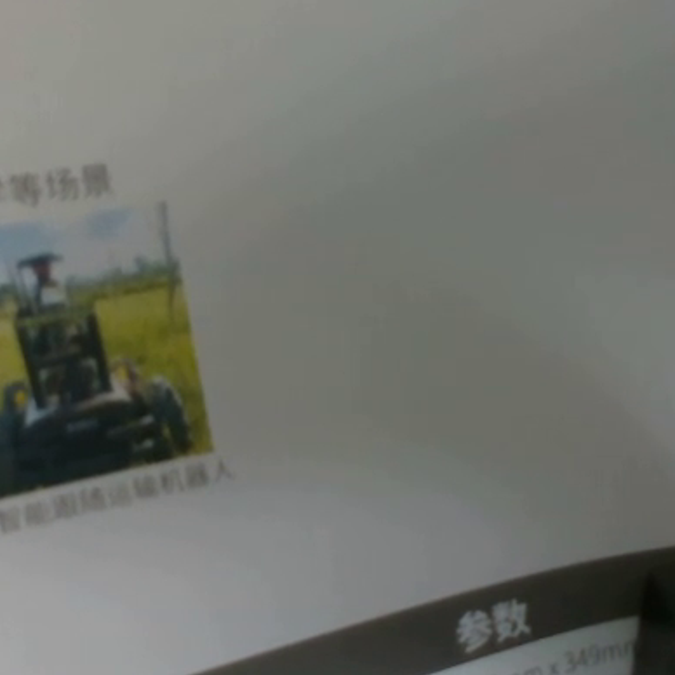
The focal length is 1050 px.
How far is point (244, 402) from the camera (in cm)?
12.0
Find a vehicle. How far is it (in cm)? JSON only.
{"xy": [86, 418], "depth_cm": 11.5}
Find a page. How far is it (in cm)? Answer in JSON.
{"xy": [272, 327], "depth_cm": 12.1}
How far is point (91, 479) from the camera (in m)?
0.115
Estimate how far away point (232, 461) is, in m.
0.119
